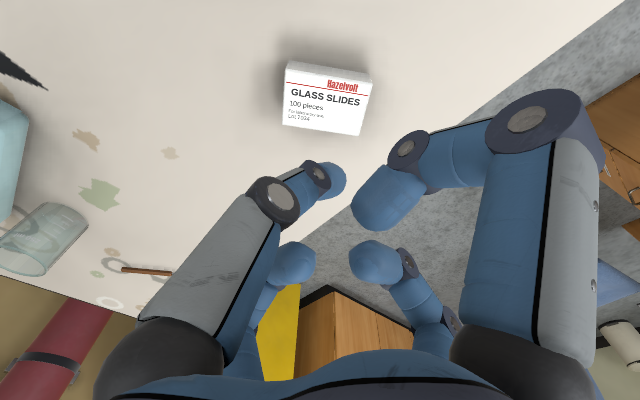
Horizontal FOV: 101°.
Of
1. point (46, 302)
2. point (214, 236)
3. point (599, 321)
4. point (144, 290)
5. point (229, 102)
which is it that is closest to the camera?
point (214, 236)

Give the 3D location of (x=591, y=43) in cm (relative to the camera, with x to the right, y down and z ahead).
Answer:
(108.4, -62.5, 105.5)

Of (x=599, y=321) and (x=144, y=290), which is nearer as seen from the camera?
(x=144, y=290)

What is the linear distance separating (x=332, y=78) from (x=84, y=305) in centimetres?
176.5

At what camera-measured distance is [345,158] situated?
0.367m

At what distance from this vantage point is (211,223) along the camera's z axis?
45.7cm

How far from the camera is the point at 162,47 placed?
0.925 feet

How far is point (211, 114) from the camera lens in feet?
1.081

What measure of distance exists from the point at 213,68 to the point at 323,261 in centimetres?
184.1

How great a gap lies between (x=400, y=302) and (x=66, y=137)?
1.513 ft

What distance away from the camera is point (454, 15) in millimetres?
259

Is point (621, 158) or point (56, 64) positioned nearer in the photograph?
point (56, 64)

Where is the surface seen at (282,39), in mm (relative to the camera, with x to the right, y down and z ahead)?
(-39, -167, 275)

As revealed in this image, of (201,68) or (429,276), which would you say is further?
(429,276)

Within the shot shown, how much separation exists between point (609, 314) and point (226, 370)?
3.767 m

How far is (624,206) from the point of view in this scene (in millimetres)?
1608

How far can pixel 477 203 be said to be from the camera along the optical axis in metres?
1.614

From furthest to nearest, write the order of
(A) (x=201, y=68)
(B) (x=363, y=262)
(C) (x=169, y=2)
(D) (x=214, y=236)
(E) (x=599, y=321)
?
(E) (x=599, y=321)
(A) (x=201, y=68)
(C) (x=169, y=2)
(B) (x=363, y=262)
(D) (x=214, y=236)

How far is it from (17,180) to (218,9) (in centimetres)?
41.0

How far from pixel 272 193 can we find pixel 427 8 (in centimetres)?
28.0

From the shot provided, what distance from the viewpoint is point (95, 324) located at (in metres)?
1.358

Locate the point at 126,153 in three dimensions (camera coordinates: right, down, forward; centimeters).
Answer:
(-27.0, -6.5, 36.9)

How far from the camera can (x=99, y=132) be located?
1.143 feet
